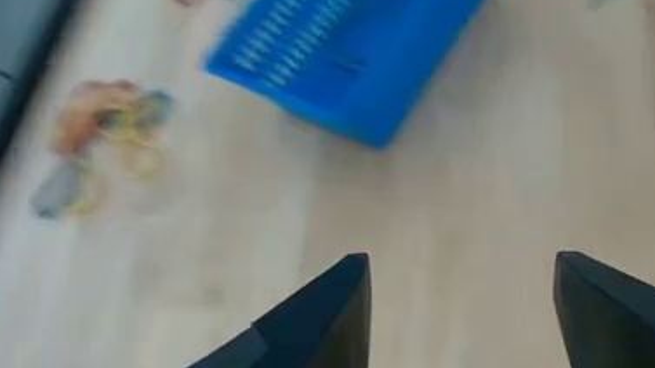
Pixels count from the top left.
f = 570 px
- In this wrist-cam shot, is the blue basket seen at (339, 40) on the left or the right side of the fingers?
- Left
- If the end effector travels 36 centimeters straight along where it's pointed, does it stop short of the blue basket? True or false?
- False
- Which vertical adjustment, up or down in the camera picture, aims the jaws straight at the blue basket?
- Up
